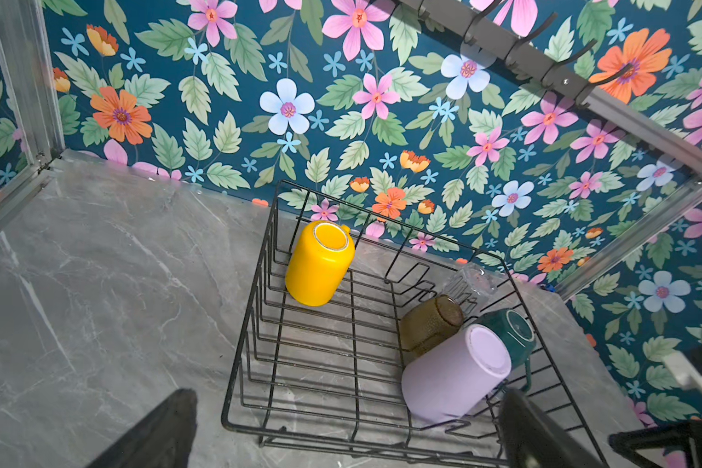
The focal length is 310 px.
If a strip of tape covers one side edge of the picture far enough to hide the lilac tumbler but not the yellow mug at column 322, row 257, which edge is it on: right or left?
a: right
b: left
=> a
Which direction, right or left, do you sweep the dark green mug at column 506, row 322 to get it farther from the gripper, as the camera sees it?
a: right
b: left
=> a
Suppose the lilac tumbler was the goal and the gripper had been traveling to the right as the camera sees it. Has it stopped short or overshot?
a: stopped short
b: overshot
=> a
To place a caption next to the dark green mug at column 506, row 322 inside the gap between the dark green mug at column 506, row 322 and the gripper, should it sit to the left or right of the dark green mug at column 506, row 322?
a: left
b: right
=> a
